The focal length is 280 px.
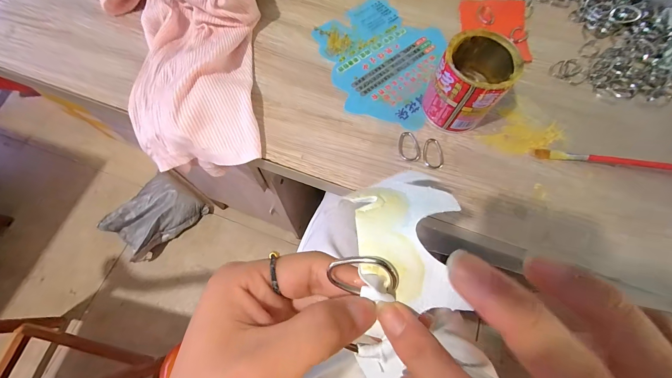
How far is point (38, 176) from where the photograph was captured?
1.022 metres

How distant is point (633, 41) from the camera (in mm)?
338

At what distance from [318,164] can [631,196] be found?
0.299 metres

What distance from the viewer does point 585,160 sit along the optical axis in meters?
0.278

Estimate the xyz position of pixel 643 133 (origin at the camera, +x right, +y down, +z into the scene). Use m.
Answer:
(0.323, -0.059, 0.298)

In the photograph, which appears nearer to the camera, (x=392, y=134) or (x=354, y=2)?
(x=392, y=134)

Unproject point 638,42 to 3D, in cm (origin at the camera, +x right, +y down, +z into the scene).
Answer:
(36.0, -17.5, 33.7)

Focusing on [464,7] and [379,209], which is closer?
[379,209]

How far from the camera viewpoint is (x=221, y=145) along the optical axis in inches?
10.77

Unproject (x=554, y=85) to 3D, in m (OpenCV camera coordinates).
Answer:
(0.249, -0.117, 0.322)

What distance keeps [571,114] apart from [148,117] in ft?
1.450

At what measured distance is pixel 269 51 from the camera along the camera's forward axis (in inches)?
12.76

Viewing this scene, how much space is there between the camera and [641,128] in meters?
0.298

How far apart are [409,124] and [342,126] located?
0.071 m

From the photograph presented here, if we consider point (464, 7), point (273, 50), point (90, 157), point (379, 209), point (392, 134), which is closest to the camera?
point (379, 209)

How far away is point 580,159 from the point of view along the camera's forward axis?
0.279 metres

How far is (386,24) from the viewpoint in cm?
34.5

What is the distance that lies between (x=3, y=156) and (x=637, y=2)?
1780 millimetres

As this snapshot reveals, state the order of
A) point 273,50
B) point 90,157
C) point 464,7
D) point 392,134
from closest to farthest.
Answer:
point 392,134
point 273,50
point 464,7
point 90,157

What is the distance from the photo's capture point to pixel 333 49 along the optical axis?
1.072 ft

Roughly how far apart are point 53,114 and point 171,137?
1245 mm

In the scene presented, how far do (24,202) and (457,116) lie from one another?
1398 millimetres

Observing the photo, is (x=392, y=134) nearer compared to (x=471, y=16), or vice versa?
(x=392, y=134)
